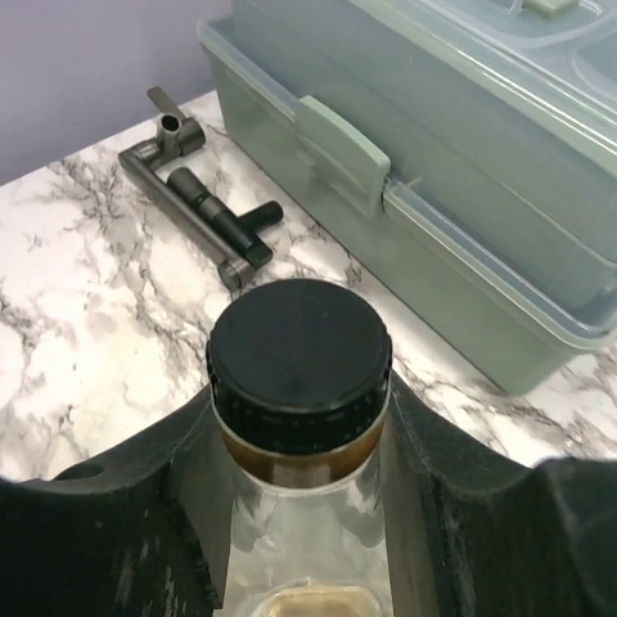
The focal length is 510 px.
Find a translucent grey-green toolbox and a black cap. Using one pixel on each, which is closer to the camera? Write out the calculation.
Translucent grey-green toolbox: pixel (526, 196), depth ≈ 28.7 cm
Black cap: pixel (300, 347), depth ≈ 10.0 cm
Compare the depths: 10.0 < 28.7
Answer: black cap
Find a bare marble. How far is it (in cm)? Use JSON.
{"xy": [68, 307], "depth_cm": 40.2}
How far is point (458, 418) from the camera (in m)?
0.375
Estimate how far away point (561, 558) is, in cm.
4.0
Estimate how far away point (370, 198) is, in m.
0.351
